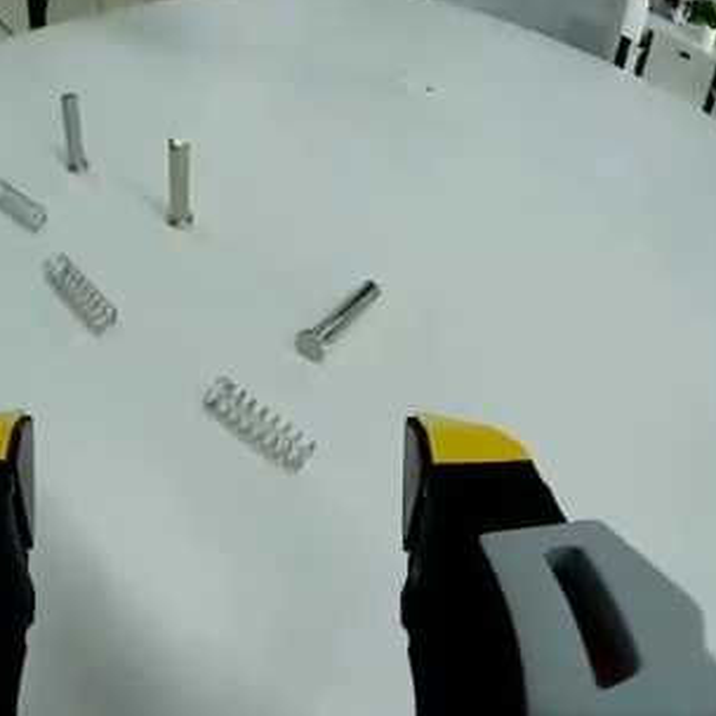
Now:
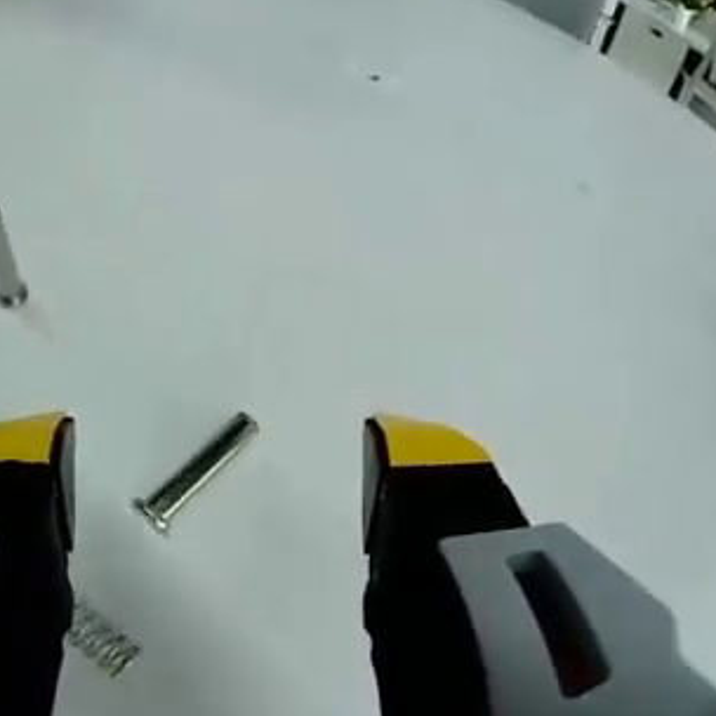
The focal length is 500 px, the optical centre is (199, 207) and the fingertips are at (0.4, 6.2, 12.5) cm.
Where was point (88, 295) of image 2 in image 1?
[236, 222]
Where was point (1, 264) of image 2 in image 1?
[177, 192]
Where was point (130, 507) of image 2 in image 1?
[293, 345]
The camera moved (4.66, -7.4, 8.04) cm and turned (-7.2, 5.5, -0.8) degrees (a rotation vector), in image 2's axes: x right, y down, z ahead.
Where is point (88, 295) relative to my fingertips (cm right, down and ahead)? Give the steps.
Match in image 1: (236, 222)
Lens distortion: small
With the camera's turn undone = (236, 222) rotated by (7.2, -5.5, 0.8) degrees = (188, 159)
Disparity in y = 159 − 295 = -136 px
Pixels from centre = 159 − 207 = -48 px
Depth = (focal length × move down − pixels from centre × move ahead) ÷ disparity = (500 × (-7.4) − (-48) × 8.04) ÷ (-136) = (-3700 − (-385.92)) ÷ (-136) = -3314.08 ÷ (-136) = 24.4 cm
Right of the camera ≈ -5.6 cm
Down from the camera ≈ 4.4 cm
From the fingertips = (right, down, depth) − fingertips = (-5.6, 4.4, 24.4) − (0.4, 6.2, 12.5) = (-6.0, -1.8, 11.9) cm
Between the fingers? no
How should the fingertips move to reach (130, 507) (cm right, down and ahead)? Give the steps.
Match in image 1: (293, 345)
Lens distortion: too large to triangulate
Depth ≈ 16.1 cm
Right of the camera ≈ -2.6 cm
Down from the camera ≈ 11.2 cm
From the fingertips = (right, down, depth) − fingertips = (-2.6, 11.2, 16.1) − (0.4, 6.2, 12.5) = (-3.0, 5.0, 3.6) cm
Between the fingers? no
